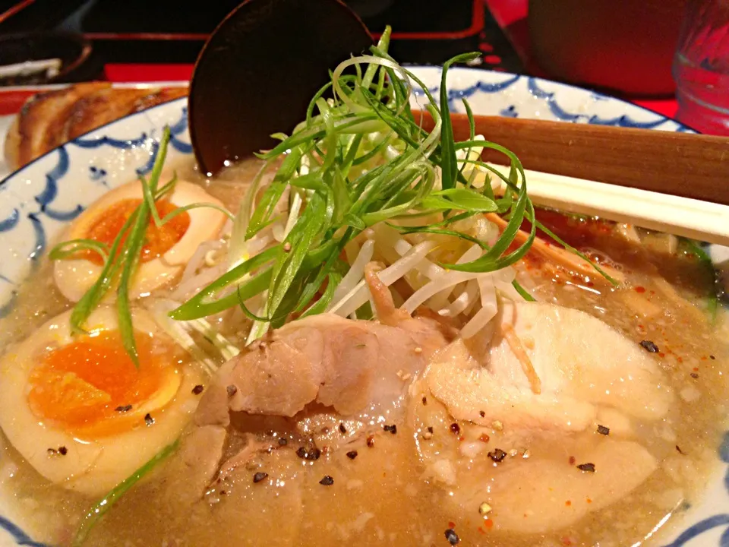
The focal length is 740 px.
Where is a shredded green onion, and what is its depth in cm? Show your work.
Location: (355, 191)
Endpoints: (173, 316), (471, 115)
Apparent size = sqrt((471 - 173)**2 + (316 - 115)**2) = 359 px
Real size ~ 8.3 cm
Distance = focal length * real size / apparent size = 740 * 8.3 / 359 = 17.1 cm
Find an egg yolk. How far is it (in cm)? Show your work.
Location: (99, 382)
Endpoints: (28, 400), (177, 361)
Apparent size = sqrt((177 - 28)**2 + (400 - 361)**2) = 154 px
Real size ~ 3.6 cm
Distance = focal length * real size / apparent size = 740 * 3.6 / 154 = 17.3 cm
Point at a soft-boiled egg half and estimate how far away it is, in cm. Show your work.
Location: (156, 241)
Endpoints: (53, 270), (222, 205)
Apparent size = sqrt((222 - 53)**2 + (270 - 205)**2) = 181 px
Real size ~ 5.1 cm
Distance = focal length * real size / apparent size = 740 * 5.1 / 181 = 20.9 cm
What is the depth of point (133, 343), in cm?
17.9
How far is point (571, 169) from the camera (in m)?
0.201
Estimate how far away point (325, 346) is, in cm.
15.5
